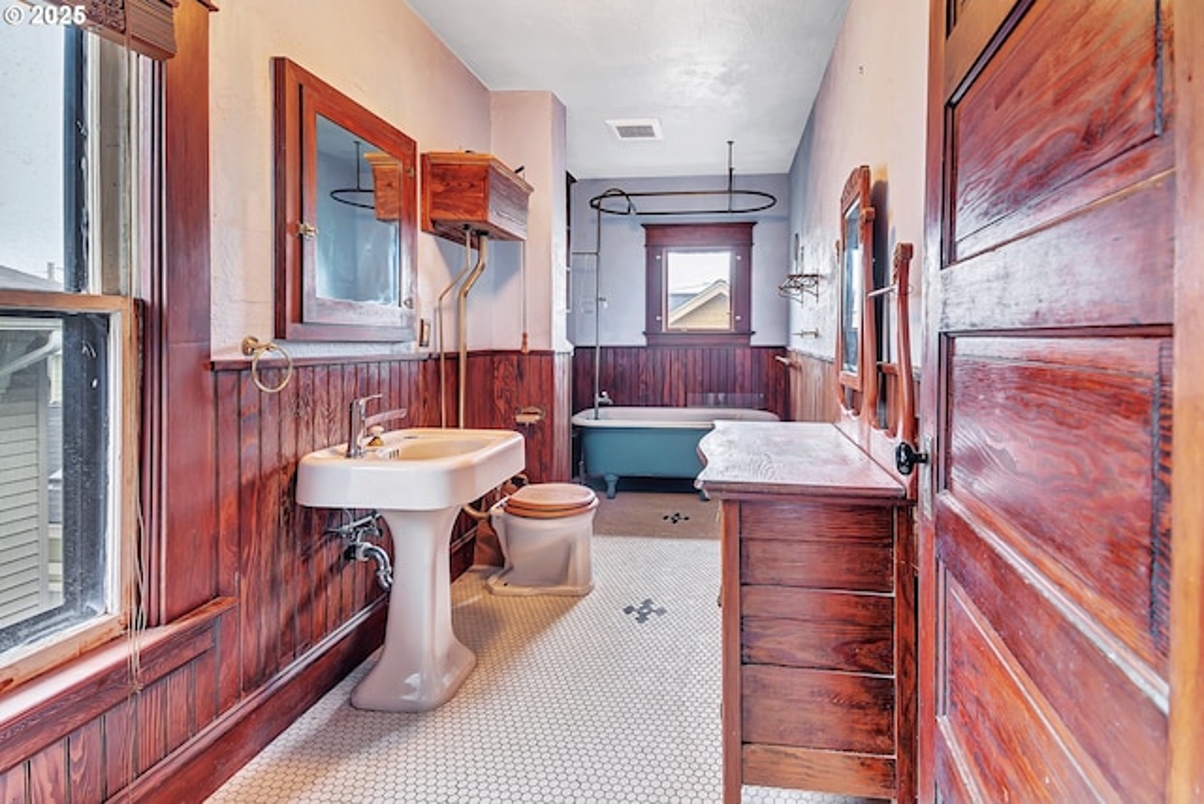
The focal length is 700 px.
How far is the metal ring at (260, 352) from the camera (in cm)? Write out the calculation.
Edge pixels: (269, 341), (269, 394)
True size: about 14.4 cm
Size in the image = 394 - 341 = 53 px
Distance = focal length * true size / size in the image = 700 * 14.4 / 53 = 190.2 cm
